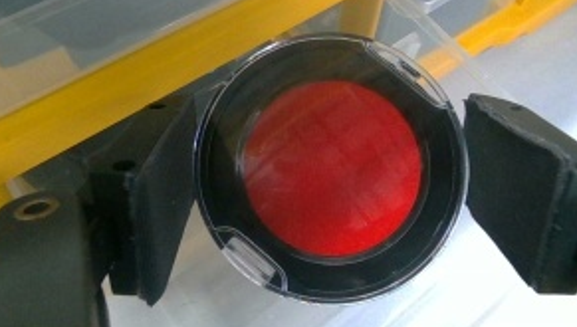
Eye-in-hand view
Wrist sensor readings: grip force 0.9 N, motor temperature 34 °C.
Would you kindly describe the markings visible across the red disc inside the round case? Faint, lighter streaks that look like reflections cross the red disc.
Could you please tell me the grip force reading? 0.9 N
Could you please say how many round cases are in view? There is one round case.
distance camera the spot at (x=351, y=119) 9.0 centimetres.
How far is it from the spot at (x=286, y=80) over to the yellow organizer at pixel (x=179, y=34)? 3.3 centimetres.
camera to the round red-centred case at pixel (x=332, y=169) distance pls 8.9 centimetres.
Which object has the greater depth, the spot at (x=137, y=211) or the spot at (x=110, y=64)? The spot at (x=110, y=64).
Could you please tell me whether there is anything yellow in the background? Yes, there is.
